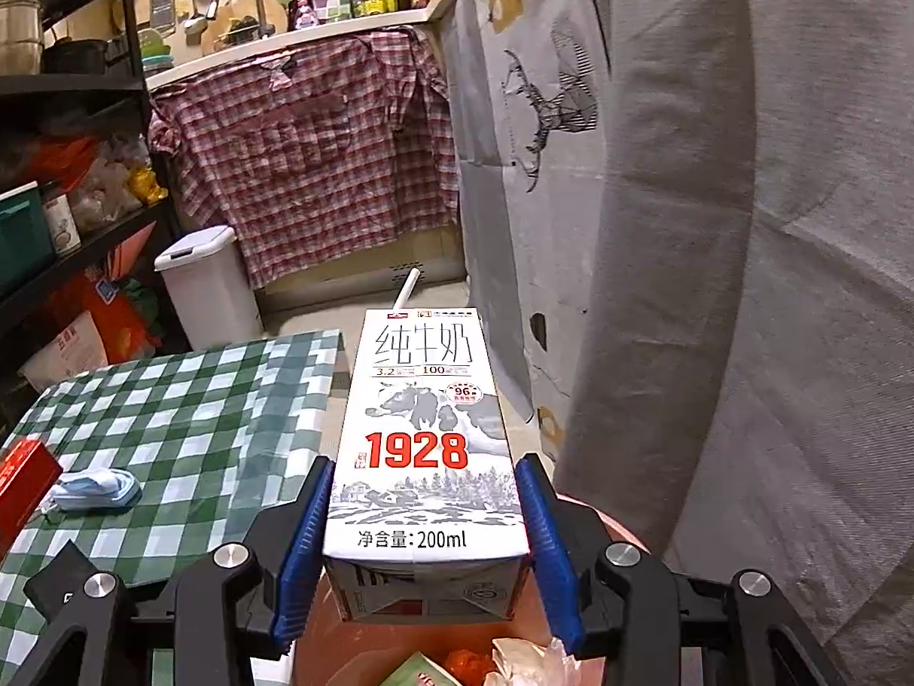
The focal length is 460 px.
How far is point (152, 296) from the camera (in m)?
1.14
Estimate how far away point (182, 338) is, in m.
1.16
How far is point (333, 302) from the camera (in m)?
1.41
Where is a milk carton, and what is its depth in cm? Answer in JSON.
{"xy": [424, 526], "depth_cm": 9.4}
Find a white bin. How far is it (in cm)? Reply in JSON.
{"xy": [202, 268], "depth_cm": 102.3}
